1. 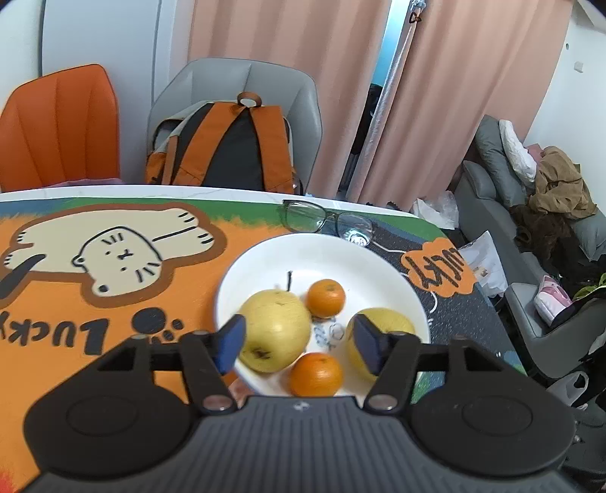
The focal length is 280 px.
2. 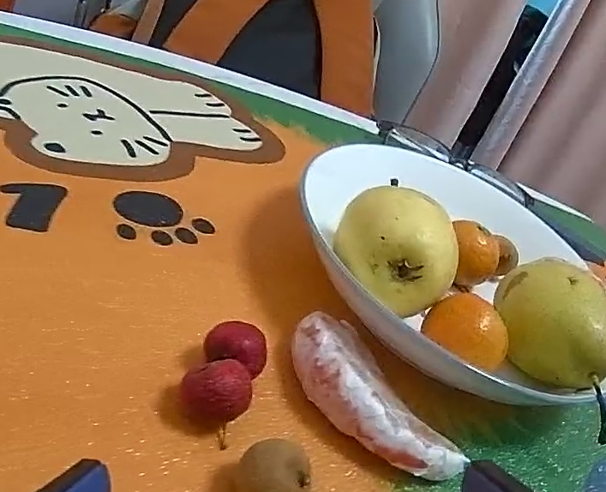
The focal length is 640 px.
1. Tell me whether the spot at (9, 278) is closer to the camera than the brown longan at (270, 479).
no
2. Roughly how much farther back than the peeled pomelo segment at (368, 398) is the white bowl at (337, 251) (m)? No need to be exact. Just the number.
0.05
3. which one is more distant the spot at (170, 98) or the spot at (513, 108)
spot at (513, 108)
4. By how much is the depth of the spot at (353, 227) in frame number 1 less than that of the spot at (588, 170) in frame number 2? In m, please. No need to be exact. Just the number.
1.39
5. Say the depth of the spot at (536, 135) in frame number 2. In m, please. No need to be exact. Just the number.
1.72
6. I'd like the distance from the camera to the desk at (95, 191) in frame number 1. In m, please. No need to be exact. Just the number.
0.36
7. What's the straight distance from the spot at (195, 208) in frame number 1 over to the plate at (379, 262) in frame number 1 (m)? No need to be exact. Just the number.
0.26
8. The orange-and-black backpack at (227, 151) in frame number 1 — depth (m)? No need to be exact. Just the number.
0.59
